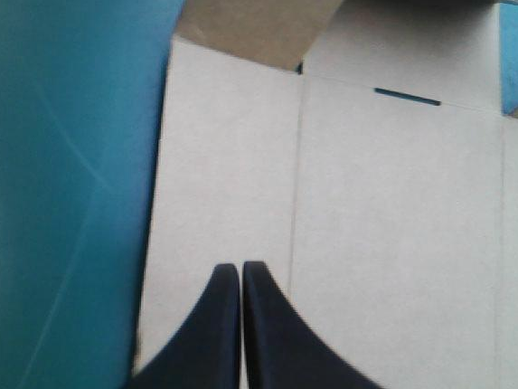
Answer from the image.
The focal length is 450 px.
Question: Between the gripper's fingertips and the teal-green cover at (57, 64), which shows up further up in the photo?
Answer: The teal-green cover at (57, 64)

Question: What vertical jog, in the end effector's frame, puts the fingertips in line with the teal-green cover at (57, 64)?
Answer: 3.7 cm up

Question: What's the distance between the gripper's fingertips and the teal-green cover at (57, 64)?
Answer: Around 23.9 cm

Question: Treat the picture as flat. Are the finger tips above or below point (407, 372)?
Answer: Above

